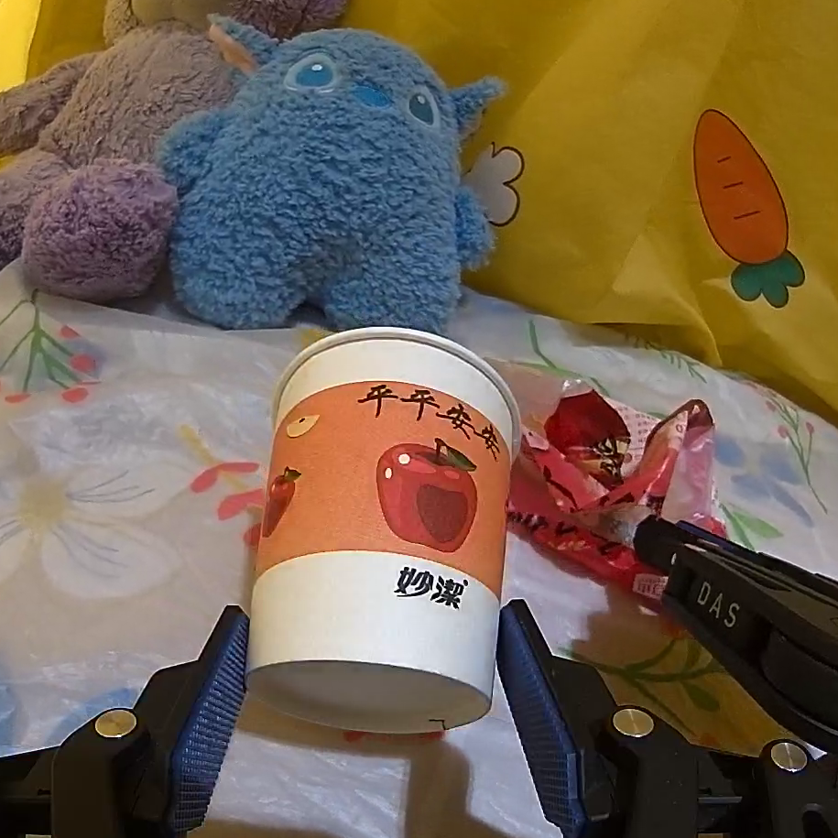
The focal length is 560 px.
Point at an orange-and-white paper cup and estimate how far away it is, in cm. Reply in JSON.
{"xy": [382, 520], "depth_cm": 10.5}
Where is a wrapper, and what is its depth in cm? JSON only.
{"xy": [612, 473], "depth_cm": 18.8}
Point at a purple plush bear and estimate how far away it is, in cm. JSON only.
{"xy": [89, 143], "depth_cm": 30.9}
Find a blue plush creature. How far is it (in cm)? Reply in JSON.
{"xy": [327, 180], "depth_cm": 25.2}
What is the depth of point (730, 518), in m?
0.27
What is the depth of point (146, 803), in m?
0.06
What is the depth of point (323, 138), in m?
0.24
